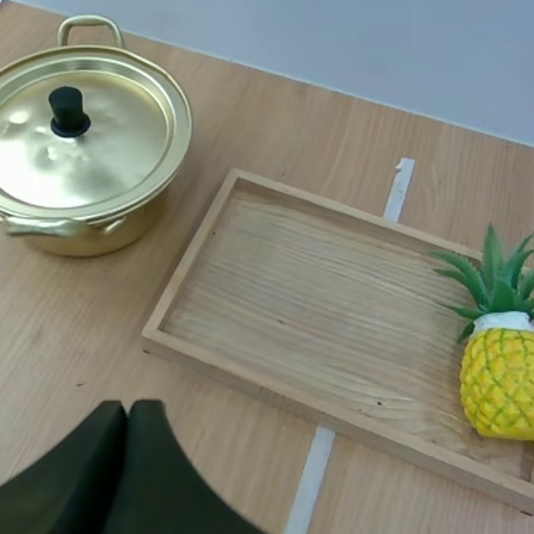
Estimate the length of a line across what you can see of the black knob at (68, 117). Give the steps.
True size: about 3.4 cm
Edges: (59, 87), (74, 137)
Apparent size = sqrt((74 - 59)^2 + (137 - 87)^2) = 52 px
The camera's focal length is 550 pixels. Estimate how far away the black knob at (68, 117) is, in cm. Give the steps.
Distance from the camera = focal length * true size / apparent size = 550 * 3.4 / 52 = 36.0 cm
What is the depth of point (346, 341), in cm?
37.1
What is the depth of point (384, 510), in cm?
32.3
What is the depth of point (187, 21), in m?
0.518
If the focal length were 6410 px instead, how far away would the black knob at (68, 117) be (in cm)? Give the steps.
Distance from the camera = focal length * true size / apparent size = 6410 * 3.4 / 52 = 419.1 cm
